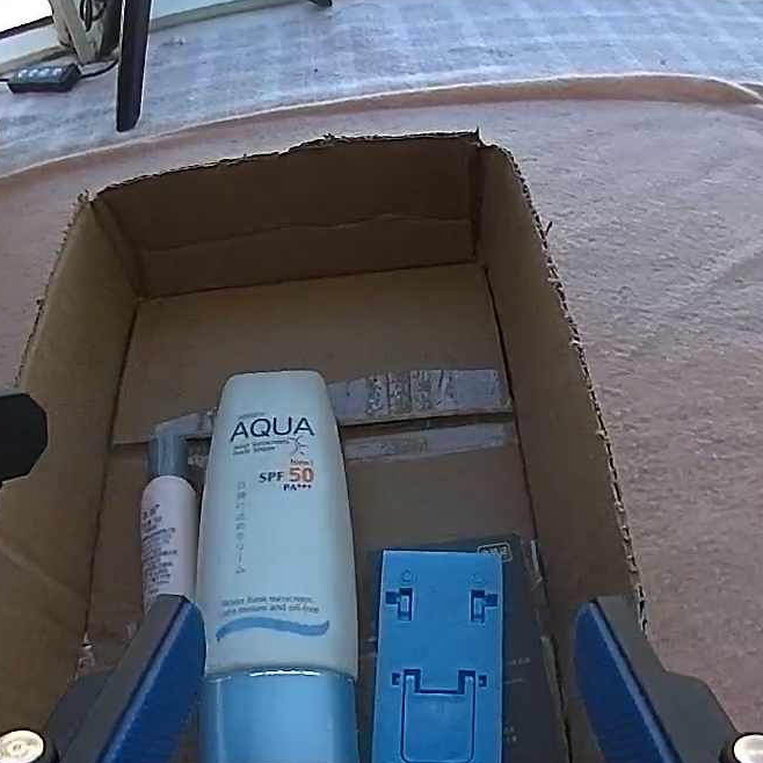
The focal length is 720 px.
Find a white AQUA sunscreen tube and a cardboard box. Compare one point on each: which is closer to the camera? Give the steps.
White AQUA sunscreen tube: pixel (276, 568), depth ~ 19.7 cm
Cardboard box: pixel (347, 259), depth ~ 29.6 cm
Depths: 19.7 < 29.6
Closer: white AQUA sunscreen tube
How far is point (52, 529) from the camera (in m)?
0.21
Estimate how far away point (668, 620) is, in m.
0.21
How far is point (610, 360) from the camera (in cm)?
27.1
